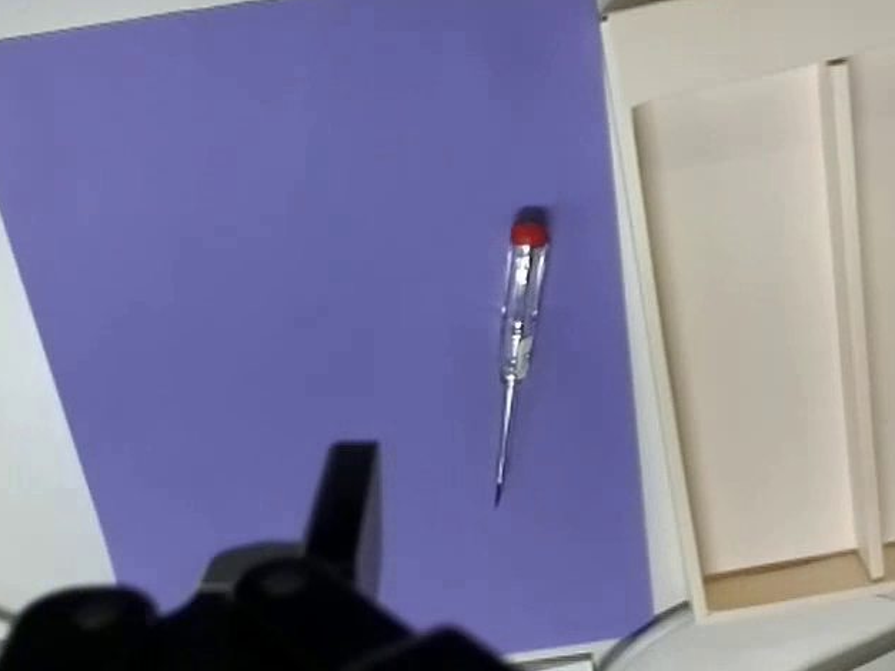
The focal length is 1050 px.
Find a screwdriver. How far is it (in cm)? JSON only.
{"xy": [526, 264], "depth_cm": 45.3}
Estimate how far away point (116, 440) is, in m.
0.484
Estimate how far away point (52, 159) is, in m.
0.436
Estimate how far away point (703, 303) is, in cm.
46.5
